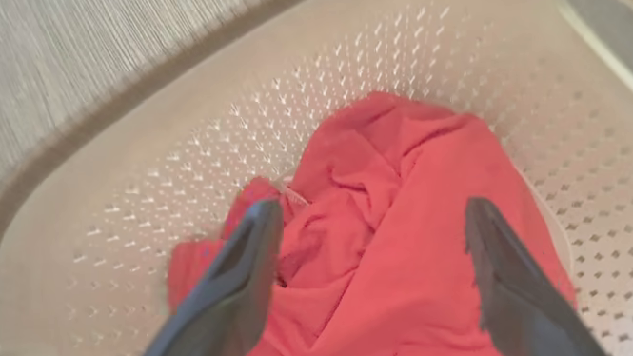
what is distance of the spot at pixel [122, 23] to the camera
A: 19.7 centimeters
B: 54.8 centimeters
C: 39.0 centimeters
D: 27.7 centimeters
C: 39.0 centimeters

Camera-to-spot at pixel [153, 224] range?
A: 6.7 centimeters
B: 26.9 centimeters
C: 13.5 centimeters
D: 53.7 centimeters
B: 26.9 centimeters

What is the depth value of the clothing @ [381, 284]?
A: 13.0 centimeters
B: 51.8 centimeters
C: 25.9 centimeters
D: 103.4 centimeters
C: 25.9 centimeters

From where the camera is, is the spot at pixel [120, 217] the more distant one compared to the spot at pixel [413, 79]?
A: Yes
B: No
B: No

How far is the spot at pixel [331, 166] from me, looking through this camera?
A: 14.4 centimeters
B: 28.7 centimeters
B: 28.7 centimeters

